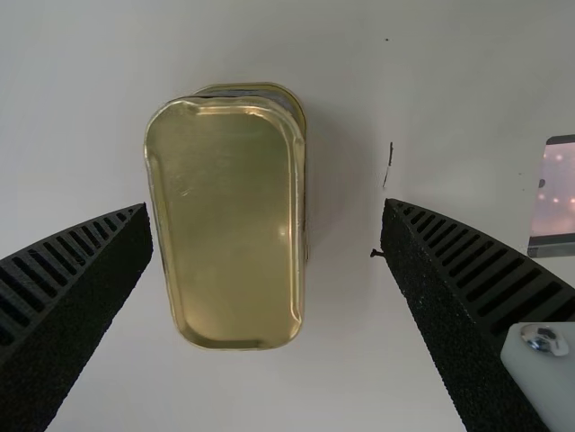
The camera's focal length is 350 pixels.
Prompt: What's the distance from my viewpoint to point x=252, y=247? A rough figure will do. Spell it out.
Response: twelve centimetres

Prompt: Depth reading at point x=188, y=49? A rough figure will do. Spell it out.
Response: fifteen centimetres

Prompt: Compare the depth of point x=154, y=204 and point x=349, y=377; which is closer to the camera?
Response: point x=154, y=204

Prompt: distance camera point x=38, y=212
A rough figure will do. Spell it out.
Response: seventeen centimetres

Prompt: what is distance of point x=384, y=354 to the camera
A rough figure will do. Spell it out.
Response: twenty centimetres

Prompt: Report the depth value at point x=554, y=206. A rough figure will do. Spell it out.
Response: sixteen centimetres

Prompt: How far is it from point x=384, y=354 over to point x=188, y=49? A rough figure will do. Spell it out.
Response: eighteen centimetres

